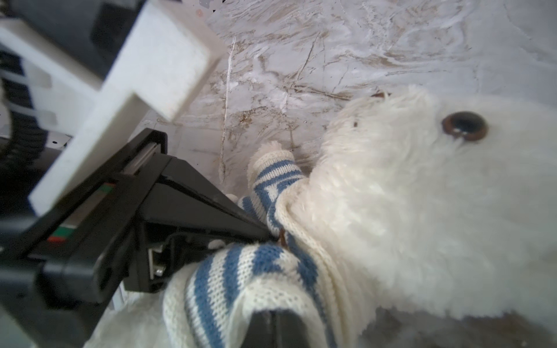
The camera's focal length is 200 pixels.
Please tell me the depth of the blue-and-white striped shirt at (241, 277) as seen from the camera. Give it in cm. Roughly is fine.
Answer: 9 cm.
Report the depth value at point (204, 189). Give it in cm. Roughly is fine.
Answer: 12 cm.
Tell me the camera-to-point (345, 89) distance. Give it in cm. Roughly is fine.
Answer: 23 cm.
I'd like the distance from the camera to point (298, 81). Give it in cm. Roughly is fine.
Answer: 27 cm.
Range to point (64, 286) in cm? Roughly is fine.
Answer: 7 cm.
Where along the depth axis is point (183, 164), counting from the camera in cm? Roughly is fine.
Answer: 12 cm.
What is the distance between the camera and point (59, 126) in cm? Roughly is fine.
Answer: 8 cm.
